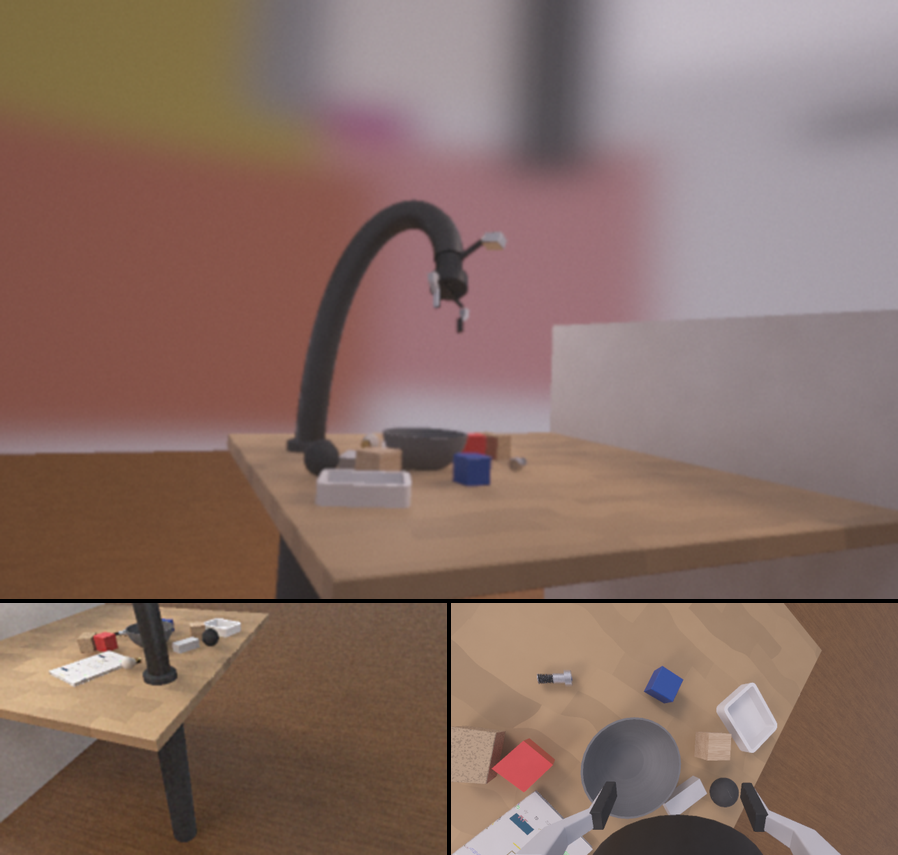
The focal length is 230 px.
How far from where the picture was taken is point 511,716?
0.338 metres

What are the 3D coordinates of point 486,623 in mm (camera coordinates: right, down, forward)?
(-260, -146, 323)

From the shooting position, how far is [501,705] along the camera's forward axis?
33.3 cm

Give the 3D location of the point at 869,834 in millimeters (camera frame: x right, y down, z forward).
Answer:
(1565, 851, 1876)

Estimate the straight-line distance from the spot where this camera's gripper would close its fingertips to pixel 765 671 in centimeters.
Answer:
45.8

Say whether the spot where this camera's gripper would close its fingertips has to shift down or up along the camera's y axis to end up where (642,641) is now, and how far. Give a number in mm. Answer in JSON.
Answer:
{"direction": "up", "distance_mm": 196}

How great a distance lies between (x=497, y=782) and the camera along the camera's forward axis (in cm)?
33.4

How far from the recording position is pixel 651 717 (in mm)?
424

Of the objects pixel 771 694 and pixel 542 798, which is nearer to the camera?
pixel 542 798

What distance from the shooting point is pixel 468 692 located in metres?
0.318

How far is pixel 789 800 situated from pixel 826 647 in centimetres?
106.3

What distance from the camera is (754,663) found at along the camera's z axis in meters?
0.515

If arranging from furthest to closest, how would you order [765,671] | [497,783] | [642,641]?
[765,671]
[642,641]
[497,783]

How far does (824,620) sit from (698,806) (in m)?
1.715

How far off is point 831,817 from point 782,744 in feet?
2.447

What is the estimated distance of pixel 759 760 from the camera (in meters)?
0.532

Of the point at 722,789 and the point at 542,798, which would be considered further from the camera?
the point at 722,789

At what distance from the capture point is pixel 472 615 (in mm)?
316

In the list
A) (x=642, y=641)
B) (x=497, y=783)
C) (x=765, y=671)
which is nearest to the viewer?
(x=497, y=783)

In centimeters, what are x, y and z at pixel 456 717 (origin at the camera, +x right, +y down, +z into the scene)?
(-29.2, -1.5, 31.3)

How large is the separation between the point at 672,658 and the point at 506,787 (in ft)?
1.112

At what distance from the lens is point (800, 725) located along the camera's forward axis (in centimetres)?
151.0

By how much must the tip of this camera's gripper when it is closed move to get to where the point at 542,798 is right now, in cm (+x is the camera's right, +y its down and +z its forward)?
(-20.1, 6.3, 19.1)

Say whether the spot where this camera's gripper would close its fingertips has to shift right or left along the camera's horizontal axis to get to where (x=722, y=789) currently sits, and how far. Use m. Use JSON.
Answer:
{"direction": "right", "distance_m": 0.087}

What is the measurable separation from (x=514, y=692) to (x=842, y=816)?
2.149 meters

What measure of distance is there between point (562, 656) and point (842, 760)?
1.969 meters
